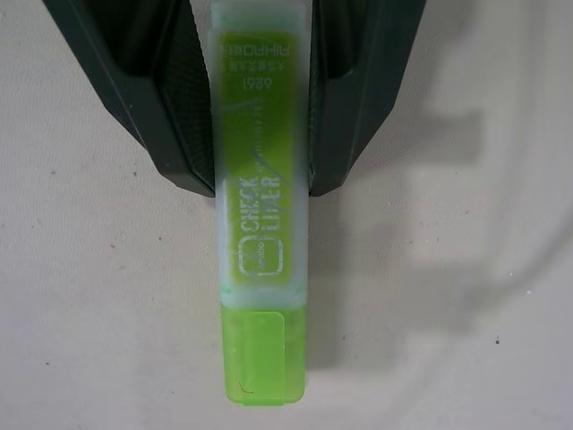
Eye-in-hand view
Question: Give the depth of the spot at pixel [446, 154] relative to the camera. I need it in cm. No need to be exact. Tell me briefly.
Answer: 10 cm from the camera.

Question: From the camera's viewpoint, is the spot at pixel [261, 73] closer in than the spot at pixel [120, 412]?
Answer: Yes.

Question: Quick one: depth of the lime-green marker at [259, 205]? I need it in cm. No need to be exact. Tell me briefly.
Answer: 9 cm.

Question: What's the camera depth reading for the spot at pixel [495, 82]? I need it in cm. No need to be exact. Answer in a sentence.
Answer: I'd estimate 10 cm.

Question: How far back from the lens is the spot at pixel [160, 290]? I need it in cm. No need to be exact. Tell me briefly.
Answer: Looks like 11 cm.

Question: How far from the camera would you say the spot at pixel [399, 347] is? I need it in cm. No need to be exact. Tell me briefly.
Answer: Depth: 12 cm.

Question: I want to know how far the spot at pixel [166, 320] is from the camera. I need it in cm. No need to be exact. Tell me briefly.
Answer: 12 cm.

